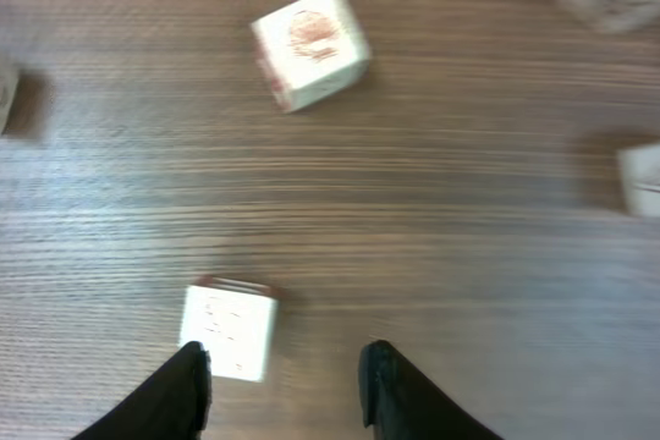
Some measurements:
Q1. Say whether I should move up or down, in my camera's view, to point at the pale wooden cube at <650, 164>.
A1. up

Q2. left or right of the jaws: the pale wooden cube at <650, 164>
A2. right

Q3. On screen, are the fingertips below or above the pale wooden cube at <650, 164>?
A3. below

